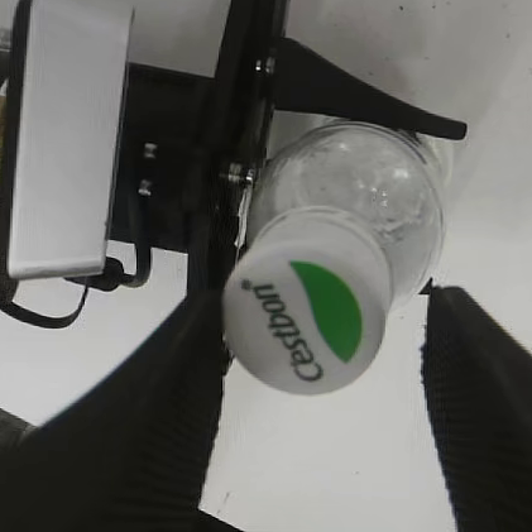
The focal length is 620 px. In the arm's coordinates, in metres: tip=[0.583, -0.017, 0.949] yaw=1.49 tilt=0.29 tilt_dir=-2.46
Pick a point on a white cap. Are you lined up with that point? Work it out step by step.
White cap: pixel (306, 319)
Where the gripper would land: (325, 335)
Gap right in the image ≈ -0.002 m
Gap up in the image ≈ 0.006 m
Image right, in the arm's axes = (cos(yaw), sin(yaw)) = (cos(1.49), sin(1.49)) = (0.081, 0.997)
Image up, in the arm's axes = (-sin(yaw), cos(yaw)) = (-0.997, 0.081)
Move = gap right · image right + gap up · image up = -0.002 · (0.081, 0.997) + 0.006 · (-0.997, 0.081) = (-0.006, -0.002) m
Target = tip + move = (0.583, -0.017) + (-0.006, -0.002) = (0.577, -0.019) m
Distance to move = √((-0.006)² + (-0.002)²) = 0.006 m
Lined up (within 0.02 m)? 0.006 < 0.02, so yes
